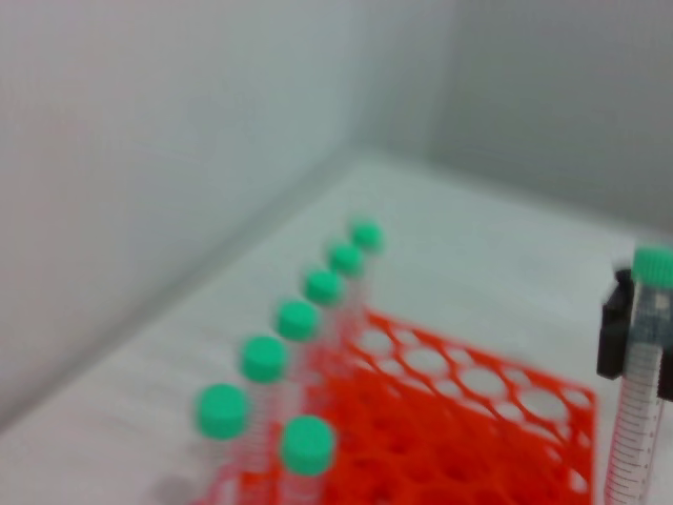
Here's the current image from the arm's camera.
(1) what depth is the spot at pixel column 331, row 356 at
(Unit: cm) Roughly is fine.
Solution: Close to 40 cm.
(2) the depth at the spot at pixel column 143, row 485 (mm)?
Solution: It's roughly 395 mm from the lens.
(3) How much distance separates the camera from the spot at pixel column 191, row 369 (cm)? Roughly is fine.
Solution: Somewhere near 49 cm.
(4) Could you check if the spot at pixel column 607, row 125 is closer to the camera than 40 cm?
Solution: no
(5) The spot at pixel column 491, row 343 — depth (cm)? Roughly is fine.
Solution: It's roughly 56 cm from the lens.
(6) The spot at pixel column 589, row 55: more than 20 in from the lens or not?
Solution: yes
